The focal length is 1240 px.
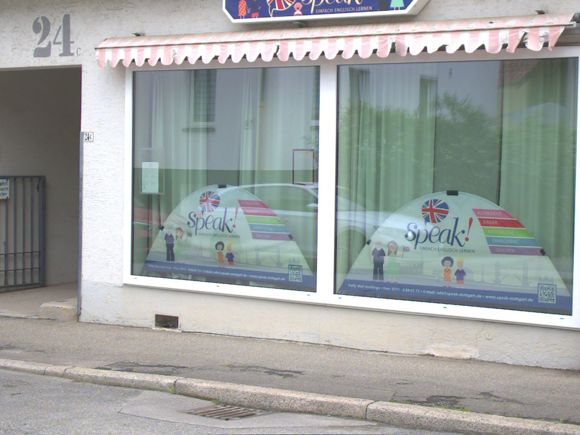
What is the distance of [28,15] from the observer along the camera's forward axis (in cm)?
1300

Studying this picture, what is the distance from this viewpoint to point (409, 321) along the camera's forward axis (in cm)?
1049

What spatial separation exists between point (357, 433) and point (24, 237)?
7.90 metres

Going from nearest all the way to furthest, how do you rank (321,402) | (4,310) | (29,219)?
(321,402) < (4,310) < (29,219)

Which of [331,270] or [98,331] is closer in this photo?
[331,270]

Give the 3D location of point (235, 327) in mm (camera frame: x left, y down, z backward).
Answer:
(510, 1013, -11549)

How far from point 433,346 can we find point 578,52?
2.67m

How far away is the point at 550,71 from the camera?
987 centimetres

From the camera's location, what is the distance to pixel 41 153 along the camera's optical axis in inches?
609

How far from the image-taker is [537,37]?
31.0ft

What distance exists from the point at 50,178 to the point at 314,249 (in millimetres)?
5490

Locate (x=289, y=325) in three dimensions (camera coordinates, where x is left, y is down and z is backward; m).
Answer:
(0.01, 0.97, -11.22)

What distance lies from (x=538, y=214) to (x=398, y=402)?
209 cm

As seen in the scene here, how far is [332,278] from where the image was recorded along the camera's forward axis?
10.9 metres

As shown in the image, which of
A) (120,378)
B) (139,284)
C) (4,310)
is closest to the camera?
(120,378)

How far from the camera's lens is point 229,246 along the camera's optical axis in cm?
1161

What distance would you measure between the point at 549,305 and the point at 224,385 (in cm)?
262

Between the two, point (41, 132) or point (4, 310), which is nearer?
point (4, 310)

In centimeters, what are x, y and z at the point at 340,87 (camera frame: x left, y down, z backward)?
(-44, -112, -1081)

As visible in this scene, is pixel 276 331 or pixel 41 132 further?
pixel 41 132

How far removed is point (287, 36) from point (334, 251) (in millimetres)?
1954

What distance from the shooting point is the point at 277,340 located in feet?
37.0

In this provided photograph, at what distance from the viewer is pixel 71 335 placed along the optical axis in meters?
12.3
